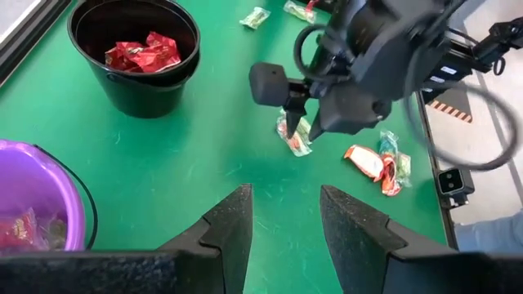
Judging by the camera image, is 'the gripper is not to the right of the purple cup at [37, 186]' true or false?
false
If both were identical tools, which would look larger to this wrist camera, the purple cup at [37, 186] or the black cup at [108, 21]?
the purple cup
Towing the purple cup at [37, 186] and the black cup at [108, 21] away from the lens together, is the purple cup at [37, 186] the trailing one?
yes
